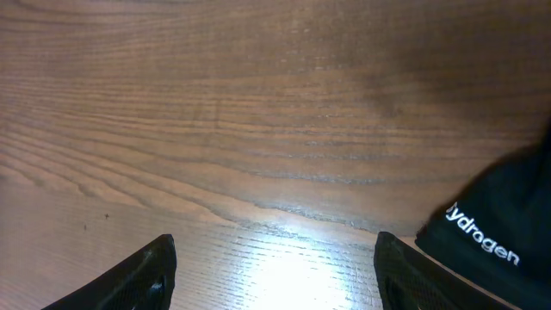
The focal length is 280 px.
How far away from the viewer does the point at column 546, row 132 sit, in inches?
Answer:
6.5
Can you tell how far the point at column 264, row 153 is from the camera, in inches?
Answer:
9.2
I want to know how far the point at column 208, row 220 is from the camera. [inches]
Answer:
10.0
